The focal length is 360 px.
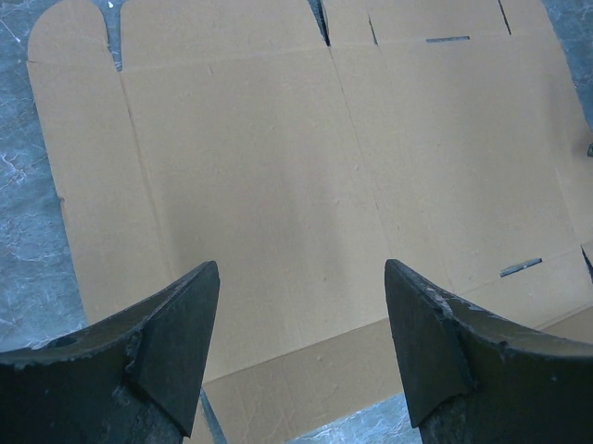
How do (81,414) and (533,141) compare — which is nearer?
(81,414)

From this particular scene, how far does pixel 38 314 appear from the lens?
0.797 feet

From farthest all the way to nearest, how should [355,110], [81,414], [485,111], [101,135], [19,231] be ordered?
[485,111] → [355,110] → [101,135] → [19,231] → [81,414]

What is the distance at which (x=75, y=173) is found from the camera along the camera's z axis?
26.2 centimetres

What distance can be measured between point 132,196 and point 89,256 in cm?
5.2

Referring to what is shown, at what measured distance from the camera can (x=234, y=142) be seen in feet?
0.988

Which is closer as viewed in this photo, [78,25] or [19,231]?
[19,231]

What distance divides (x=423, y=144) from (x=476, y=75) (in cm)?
11.6

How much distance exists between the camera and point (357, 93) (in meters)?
0.343

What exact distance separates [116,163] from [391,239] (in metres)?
0.237

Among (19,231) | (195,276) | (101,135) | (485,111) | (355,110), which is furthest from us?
(485,111)

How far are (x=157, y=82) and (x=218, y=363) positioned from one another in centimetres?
22.6

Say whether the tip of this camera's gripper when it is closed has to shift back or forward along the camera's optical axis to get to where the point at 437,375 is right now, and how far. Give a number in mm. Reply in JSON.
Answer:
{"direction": "back", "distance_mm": 60}

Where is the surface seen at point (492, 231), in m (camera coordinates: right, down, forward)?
(0.193, 0.010, 0.365)

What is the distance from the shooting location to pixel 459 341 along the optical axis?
7.7 cm

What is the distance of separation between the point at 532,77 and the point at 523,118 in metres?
0.058

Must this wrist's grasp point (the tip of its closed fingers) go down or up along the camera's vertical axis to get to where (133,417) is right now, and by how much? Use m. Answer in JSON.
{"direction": "down", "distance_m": 0.022}

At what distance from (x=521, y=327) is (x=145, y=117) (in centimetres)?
28.7

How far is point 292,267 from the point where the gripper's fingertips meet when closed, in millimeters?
151

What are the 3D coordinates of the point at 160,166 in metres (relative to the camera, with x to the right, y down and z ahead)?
(-0.110, -0.043, 0.281)

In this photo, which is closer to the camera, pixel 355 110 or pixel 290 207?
pixel 290 207

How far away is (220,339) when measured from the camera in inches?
10.79

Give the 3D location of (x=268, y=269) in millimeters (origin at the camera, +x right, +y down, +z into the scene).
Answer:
(-27, 39, 293)

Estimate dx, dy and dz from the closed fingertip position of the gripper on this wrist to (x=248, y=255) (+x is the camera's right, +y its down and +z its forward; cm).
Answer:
(-4.0, 0.8, 14.1)

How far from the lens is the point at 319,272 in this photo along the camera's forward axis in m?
0.305

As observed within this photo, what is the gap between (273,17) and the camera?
330mm

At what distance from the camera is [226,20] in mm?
316
